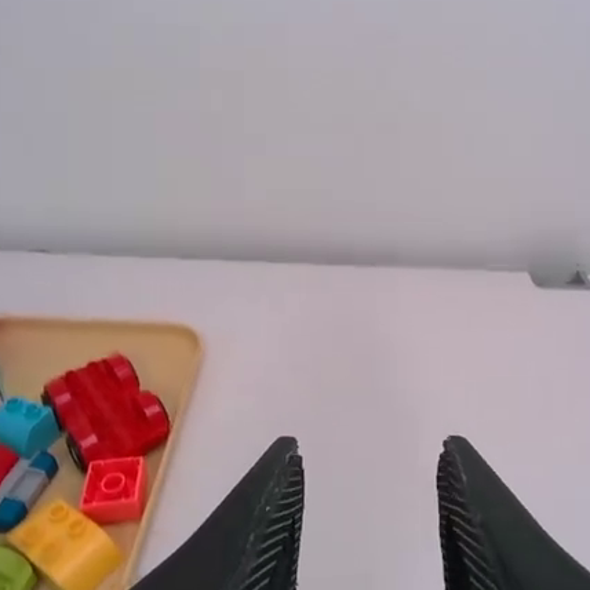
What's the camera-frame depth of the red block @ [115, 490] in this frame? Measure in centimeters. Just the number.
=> 32.1
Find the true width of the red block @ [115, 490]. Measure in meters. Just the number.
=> 0.036
